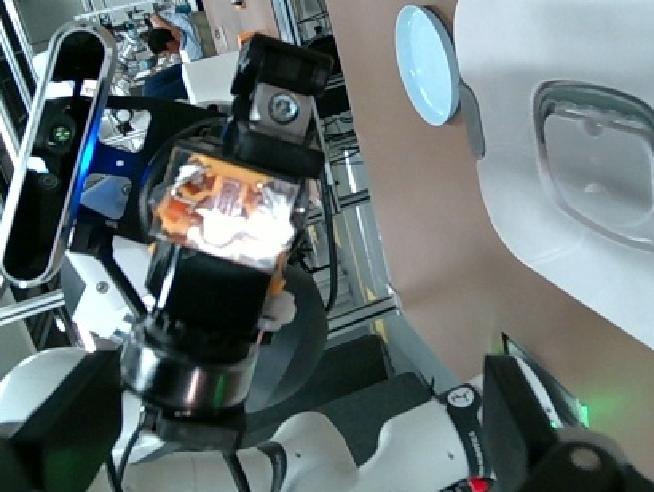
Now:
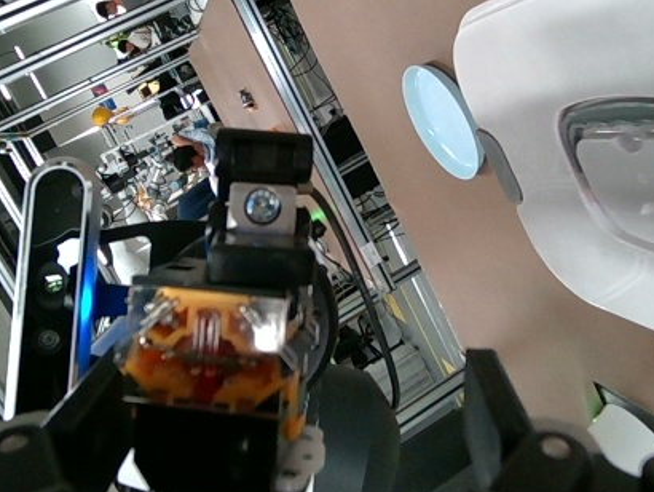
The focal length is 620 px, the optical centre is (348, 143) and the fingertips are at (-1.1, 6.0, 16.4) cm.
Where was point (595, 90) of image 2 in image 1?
[575, 73]
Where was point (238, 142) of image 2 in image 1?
[269, 50]
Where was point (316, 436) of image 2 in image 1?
[288, 299]
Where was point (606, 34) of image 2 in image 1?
[599, 25]
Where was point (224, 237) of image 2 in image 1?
[247, 125]
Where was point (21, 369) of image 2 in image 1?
[19, 203]
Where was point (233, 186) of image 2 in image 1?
[261, 85]
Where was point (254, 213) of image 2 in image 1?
[275, 112]
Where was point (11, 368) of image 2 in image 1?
[12, 200]
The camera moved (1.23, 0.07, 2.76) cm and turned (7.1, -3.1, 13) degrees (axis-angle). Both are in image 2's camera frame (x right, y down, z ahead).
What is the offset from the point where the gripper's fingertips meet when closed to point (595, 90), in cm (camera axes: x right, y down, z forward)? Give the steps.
Same point in image 1: (575, 73)
Lens distortion: small
Corrected for the turn = (575, 73) rotated by (-7.1, 3.1, -13) degrees = (597, 95)
Disparity in y = 95 − 90 = 5 px, too small to triangulate
Depth ≈ 33.6 cm
Right of the camera = (x − centre x) × depth ÷ focal length = (595 − 348) × 33.6 ÷ 620 = 13.4 cm
Down from the camera = (y − centre y) × depth ÷ focal length = (90 − 143) × 33.6 ÷ 620 = -2.9 cm
From the fingertips = (right, down, depth) − fingertips = (13.4, -2.9, 33.6) − (-1.1, 6.0, 16.4) = (14.5, -8.9, 17.2) cm
Between the fingers? no
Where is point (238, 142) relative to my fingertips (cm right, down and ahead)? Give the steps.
Same point in image 1: (269, 50)
Lens distortion: small
Corrected for the turn = (269, 50) rotated by (-7.1, 3.1, -13) degrees = (293, 143)
Disparity in x = 293 − 238 = 55 px
Pixels from centre = 293 − 348 = -55 px
Depth = (focal length × move right − pixels from centre × move ahead) ÷ disparity = (620 × 1.23 − (-55) × 2.76) ÷ 55 = (762.6 − (-151.8)) ÷ 55 = 914.4 ÷ 55 = 16.6 cm
Right of the camera = (x − centre x) × depth ÷ focal length = (238 − 348) × 16.6 ÷ 620 = -2.9 cm
Down from the camera = (y − centre y) × depth ÷ focal length = (142 − 143) × 16.6 ÷ 620 = 0.0 cm
From the fingertips = (right, down, depth) − fingertips = (-2.9, 0.0, 16.6) − (-1.1, 6.0, 16.4) = (-1.8, -6.0, 0.2) cm
Between the fingers? no
